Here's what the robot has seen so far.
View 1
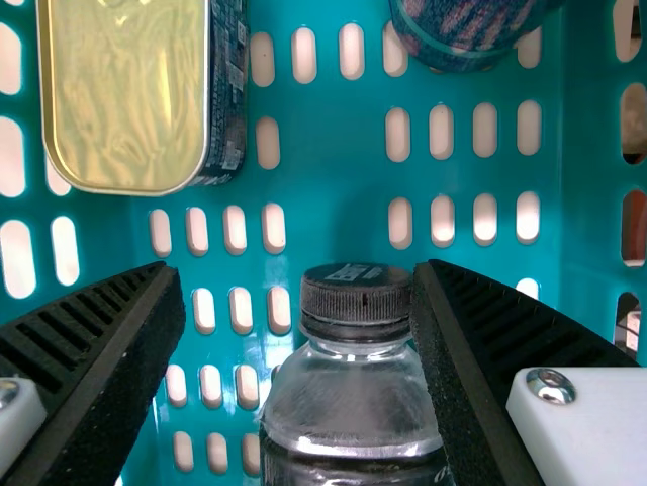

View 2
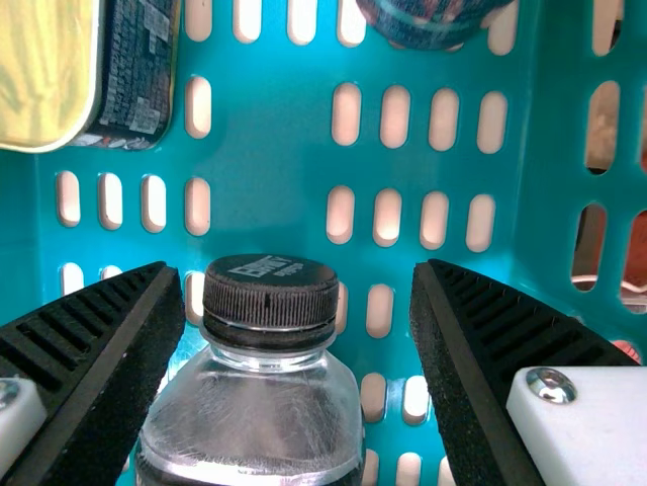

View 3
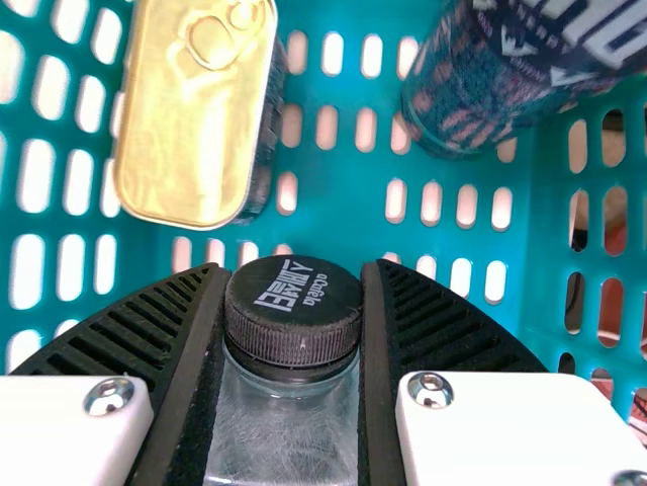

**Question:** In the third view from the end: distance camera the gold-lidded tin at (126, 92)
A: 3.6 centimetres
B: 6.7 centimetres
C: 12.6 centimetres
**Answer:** C

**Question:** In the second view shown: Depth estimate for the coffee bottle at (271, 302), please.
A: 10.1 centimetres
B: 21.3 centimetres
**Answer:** A

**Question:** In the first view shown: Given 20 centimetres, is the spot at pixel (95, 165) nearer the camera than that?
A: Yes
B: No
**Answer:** A

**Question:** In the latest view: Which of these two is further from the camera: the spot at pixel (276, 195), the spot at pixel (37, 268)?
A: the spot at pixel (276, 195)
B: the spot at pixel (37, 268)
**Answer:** A

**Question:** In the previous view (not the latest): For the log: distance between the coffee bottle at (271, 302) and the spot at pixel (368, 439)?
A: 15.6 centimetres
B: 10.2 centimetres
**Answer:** B

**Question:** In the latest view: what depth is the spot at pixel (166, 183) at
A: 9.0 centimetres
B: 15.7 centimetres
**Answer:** B

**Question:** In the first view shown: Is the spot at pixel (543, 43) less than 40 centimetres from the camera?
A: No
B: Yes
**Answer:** B

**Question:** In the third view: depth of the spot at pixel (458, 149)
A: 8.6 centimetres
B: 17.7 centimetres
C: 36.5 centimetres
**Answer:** B

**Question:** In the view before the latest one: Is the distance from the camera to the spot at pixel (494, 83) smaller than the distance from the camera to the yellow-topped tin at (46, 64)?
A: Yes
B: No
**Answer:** B

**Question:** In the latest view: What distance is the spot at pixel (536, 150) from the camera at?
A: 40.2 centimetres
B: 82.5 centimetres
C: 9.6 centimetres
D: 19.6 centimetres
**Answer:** D

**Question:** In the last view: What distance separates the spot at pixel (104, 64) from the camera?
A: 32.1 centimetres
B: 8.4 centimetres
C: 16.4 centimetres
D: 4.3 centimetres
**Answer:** C

